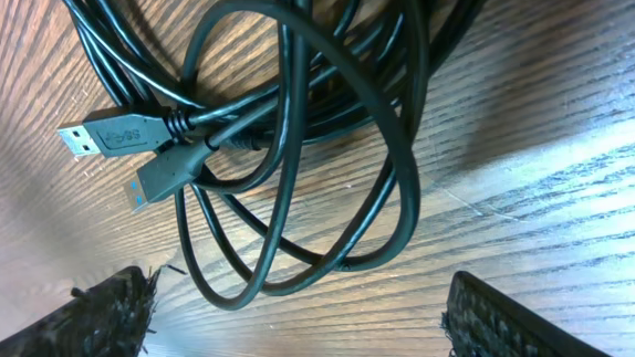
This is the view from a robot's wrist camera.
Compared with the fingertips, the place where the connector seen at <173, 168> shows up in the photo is higher.
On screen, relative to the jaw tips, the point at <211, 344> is lower.
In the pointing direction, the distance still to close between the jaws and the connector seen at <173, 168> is 3.8 centimetres.
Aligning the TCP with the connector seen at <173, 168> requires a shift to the left.
